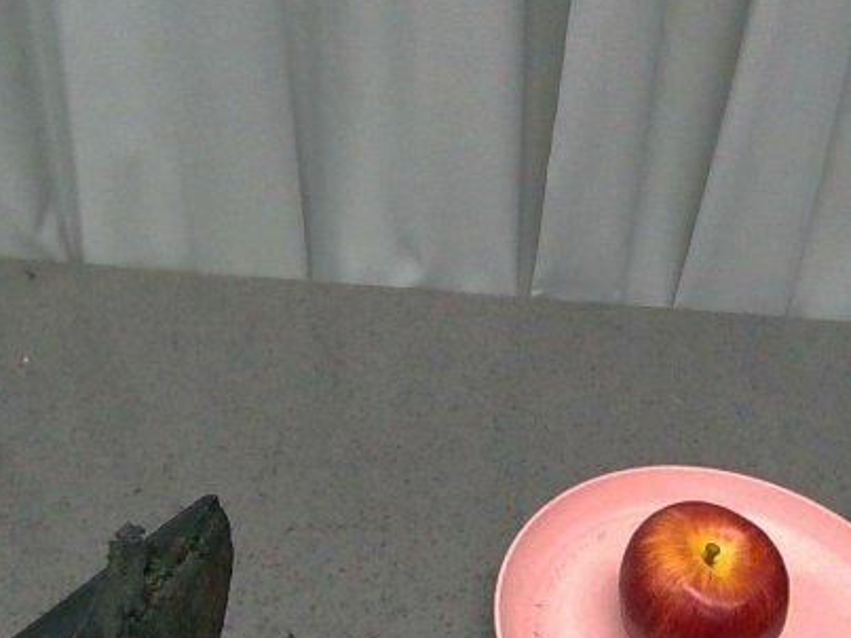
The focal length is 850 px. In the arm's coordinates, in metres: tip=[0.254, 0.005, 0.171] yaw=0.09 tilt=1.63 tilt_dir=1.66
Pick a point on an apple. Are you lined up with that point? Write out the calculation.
Apple: pixel (702, 571)
Spot straight below the gripper: below the image
Error right in the image: about 0.088 m
Error up in the image: about 0.221 m
Image right, in the arm's axes = (cos(yaw), sin(yaw)) = (cos(0.09), sin(0.09)) = (0.996, 0.090)
Image up, in the arm's axes = (-sin(yaw), cos(yaw)) = (-0.090, 0.996)
Move = error right * image right + error up * image up = 0.088 * (0.996, 0.090) + 0.221 * (-0.090, 0.996) = (0.068, 0.228) m
Target = tip + move = (0.254, 0.005) + (0.068, 0.228) = (0.322, 0.233) m
Length of the move = sqrt(0.068^2 + 0.228^2) = 0.238 m
Lined up (within 0.02 m)? 0.238 >= 0.02, so no
